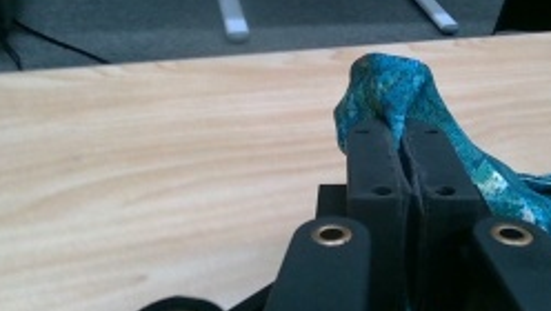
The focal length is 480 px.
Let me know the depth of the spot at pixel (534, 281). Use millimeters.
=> 57 mm
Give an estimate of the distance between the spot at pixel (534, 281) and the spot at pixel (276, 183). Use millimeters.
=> 235 mm
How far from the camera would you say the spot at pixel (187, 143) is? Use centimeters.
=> 31.0 cm
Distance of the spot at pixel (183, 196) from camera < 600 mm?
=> yes
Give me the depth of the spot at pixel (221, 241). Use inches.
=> 10.2 in
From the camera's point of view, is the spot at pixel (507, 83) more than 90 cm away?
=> no
